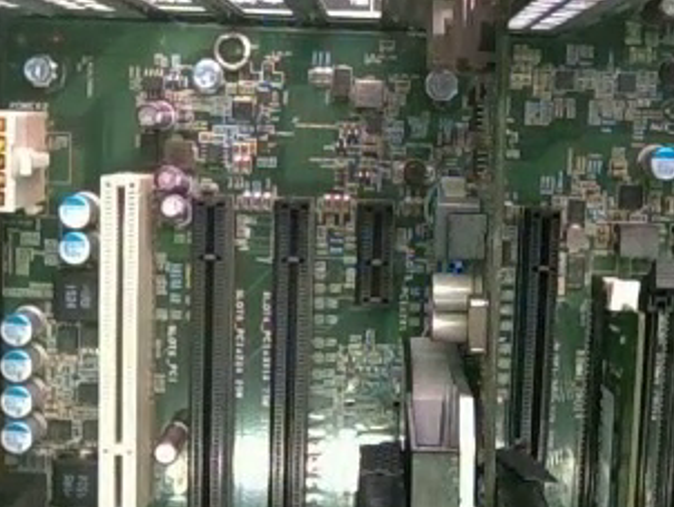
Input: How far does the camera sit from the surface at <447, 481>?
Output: 139 mm.
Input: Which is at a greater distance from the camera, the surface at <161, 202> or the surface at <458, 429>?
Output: The surface at <161, 202>.
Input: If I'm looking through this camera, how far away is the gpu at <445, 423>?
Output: 145 mm.
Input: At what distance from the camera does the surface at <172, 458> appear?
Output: 227 mm.
